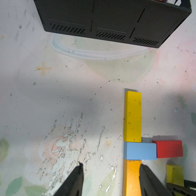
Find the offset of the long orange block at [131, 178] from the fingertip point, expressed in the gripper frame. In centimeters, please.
Right 3 cm, down 11 cm and forward 5 cm.
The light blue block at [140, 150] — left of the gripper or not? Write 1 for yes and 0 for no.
0
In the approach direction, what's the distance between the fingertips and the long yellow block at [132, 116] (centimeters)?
11 cm.
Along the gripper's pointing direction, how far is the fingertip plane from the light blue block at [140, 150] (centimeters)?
8 cm.
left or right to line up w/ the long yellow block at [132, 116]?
Right.
